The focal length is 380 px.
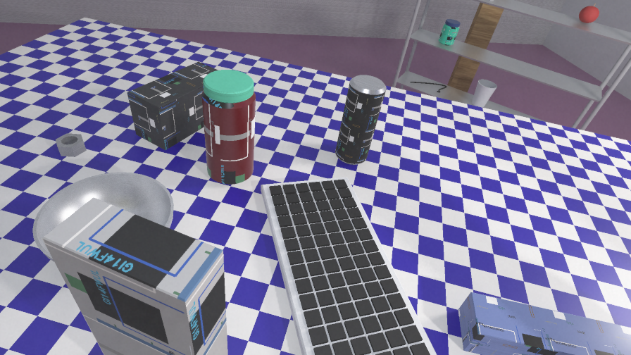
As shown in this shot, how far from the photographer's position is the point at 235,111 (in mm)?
454

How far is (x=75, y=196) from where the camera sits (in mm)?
439

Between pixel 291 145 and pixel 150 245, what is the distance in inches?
16.74

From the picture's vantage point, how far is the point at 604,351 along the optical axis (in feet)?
1.229

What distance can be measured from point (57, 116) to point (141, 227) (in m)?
0.504

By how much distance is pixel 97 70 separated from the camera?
72.1cm

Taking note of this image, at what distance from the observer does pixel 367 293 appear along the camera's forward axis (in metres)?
0.417

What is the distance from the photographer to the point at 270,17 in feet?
8.369

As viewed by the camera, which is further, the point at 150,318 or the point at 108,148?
the point at 108,148

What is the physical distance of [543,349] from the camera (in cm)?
36.9

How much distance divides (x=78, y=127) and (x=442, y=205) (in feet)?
1.873

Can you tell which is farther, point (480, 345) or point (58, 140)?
point (58, 140)

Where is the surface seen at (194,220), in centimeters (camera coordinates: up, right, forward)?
(-5.5, -15.4, 47.9)

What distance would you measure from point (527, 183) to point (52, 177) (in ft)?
2.356

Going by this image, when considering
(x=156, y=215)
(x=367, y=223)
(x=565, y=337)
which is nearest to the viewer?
(x=565, y=337)

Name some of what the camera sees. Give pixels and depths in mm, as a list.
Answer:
- nut (70, 145): 529 mm
- jar (229, 125): 465 mm
- box (170, 106): 541 mm
- can (360, 118): 547 mm

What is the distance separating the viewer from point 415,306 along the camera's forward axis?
1.408 ft

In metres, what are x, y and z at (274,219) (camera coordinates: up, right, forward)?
(-0.053, -0.052, 0.480)
